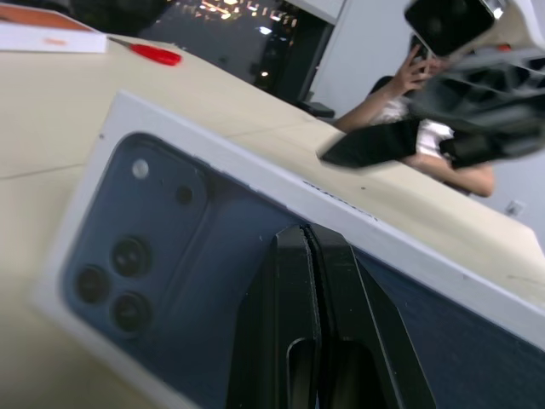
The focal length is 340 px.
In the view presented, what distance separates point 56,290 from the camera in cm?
12.5

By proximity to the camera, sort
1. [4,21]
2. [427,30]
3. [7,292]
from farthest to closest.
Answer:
1. [4,21]
2. [427,30]
3. [7,292]

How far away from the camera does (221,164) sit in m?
0.111

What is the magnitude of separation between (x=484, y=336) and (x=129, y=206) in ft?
0.394

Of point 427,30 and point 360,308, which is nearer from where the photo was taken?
point 360,308

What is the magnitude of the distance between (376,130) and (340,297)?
12.2 centimetres

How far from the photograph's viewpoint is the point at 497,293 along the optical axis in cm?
9.5

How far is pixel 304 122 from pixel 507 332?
548 millimetres

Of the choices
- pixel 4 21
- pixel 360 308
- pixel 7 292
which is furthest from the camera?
pixel 4 21

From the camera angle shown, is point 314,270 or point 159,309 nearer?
point 314,270

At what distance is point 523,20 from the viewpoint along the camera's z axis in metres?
0.169

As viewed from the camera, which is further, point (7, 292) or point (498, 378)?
point (7, 292)

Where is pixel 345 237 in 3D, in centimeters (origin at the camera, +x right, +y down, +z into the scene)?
(2.2, 1.0, 10.2)

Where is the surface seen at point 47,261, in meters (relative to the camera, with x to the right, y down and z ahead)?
(-0.085, 0.021, 0.125)

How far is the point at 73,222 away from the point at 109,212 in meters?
0.015

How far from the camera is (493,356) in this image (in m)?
0.095

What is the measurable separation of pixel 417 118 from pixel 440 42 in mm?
69

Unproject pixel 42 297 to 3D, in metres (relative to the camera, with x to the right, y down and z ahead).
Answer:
(-0.091, 0.036, 0.129)

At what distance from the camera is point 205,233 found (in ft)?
0.372

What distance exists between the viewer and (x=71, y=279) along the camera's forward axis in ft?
0.402

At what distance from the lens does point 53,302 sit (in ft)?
0.416

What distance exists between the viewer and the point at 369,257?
4.00 inches
